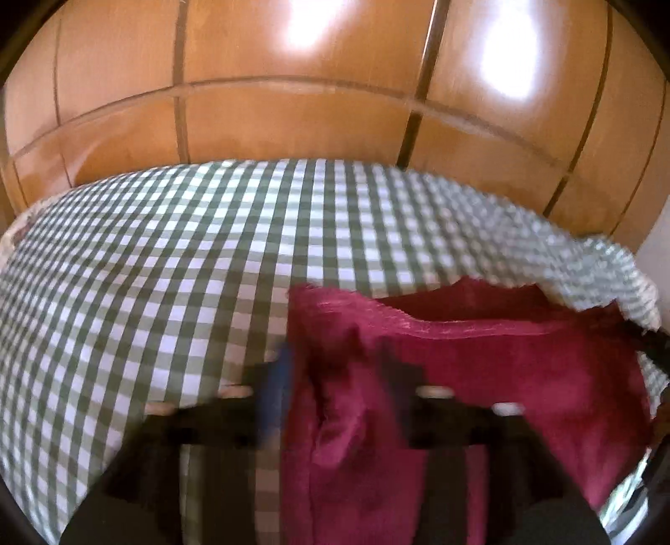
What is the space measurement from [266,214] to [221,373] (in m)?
0.188

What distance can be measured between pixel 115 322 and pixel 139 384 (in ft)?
0.225

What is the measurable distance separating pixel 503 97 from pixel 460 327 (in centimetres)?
40.0

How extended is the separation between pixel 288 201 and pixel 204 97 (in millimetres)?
247

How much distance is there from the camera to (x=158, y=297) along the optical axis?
0.194 m

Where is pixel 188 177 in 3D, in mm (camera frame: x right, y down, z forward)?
(-214, -153, 312)

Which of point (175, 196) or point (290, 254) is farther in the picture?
point (175, 196)

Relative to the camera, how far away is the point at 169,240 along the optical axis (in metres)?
0.242

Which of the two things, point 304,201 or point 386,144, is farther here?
point 386,144

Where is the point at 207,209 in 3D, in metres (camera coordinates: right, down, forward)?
(-0.155, -0.089, 0.280)

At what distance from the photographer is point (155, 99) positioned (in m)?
0.276

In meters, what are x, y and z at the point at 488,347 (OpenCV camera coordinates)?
(0.136, 0.057, 0.197)

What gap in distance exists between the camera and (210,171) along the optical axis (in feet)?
1.070

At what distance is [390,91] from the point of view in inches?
12.14

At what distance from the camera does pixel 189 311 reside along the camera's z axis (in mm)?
191

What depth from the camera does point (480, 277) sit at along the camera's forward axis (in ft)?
0.863

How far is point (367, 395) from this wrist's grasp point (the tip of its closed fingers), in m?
0.050

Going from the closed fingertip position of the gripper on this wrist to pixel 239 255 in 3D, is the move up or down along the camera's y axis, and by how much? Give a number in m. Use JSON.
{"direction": "up", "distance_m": 0.061}

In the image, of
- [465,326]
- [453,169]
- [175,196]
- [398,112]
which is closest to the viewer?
[465,326]

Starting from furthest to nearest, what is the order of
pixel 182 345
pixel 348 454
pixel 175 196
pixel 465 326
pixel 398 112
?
pixel 398 112, pixel 175 196, pixel 465 326, pixel 182 345, pixel 348 454

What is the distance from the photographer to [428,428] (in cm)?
6.1

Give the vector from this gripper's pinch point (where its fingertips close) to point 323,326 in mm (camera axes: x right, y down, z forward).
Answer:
(-8, -3, 55)

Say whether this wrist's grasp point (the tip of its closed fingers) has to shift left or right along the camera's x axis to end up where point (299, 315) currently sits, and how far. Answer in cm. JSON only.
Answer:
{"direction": "left", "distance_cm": 2.6}

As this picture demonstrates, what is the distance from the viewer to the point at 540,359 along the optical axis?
189 mm

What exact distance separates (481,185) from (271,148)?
389 millimetres

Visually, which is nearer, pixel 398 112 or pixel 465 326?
pixel 465 326

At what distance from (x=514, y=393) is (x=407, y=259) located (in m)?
0.171
